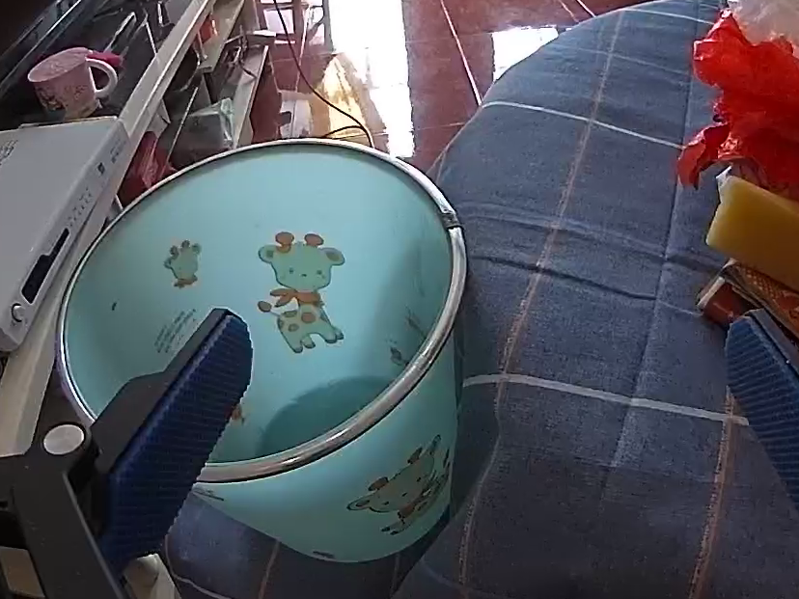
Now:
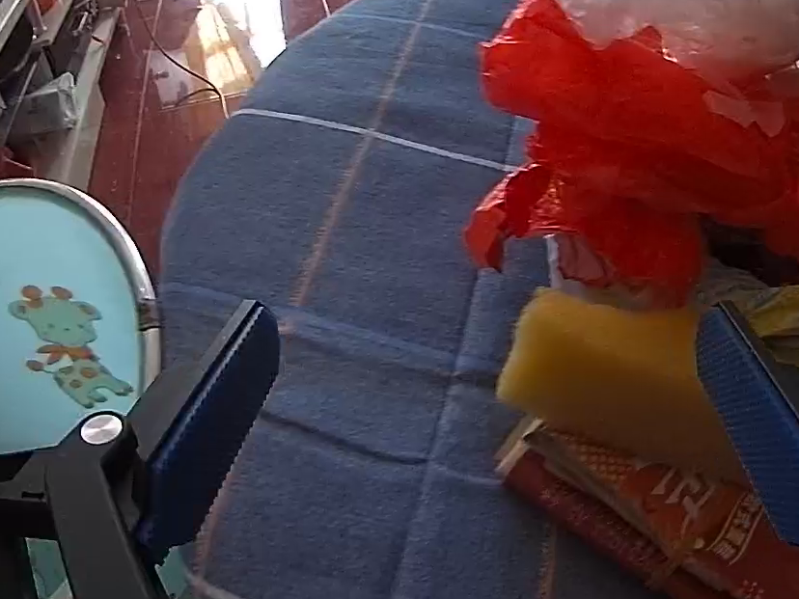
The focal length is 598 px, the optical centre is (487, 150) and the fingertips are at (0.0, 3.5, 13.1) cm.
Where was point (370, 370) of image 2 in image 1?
[614, 250]
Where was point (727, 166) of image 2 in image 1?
out of view
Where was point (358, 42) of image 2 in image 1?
[570, 64]
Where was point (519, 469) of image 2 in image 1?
[713, 301]
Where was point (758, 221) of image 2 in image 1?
out of view
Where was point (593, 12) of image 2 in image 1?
[752, 25]
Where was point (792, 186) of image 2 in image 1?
out of view
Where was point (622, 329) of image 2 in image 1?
[777, 200]
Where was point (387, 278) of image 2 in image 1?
[617, 202]
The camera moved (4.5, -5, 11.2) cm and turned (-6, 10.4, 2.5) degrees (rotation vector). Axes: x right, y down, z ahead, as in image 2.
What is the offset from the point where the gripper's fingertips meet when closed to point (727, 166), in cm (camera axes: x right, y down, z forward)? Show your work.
Same point in image 1: out of view, so can't triangulate
Depth by eye ≈ 14.5 cm
Right of the camera ≈ 6.2 cm
Down from the camera ≈ 0.4 cm
From the fingertips = (right, down, depth) - fingertips = (6.2, 0.4, 14.5) - (0.0, 3.5, 13.1) = (6.2, -3.1, 1.4) cm
Between the fingers? no
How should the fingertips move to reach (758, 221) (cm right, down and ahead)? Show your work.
Same point in image 1: out of view, so can't triangulate
Depth by eye ≈ 14.9 cm
Right of the camera ≈ 7.4 cm
Down from the camera ≈ 1.9 cm
From the fingertips = (right, down, depth) - fingertips = (7.4, 1.9, 14.9) - (0.0, 3.5, 13.1) = (7.4, -1.6, 1.8) cm
Between the fingers? no
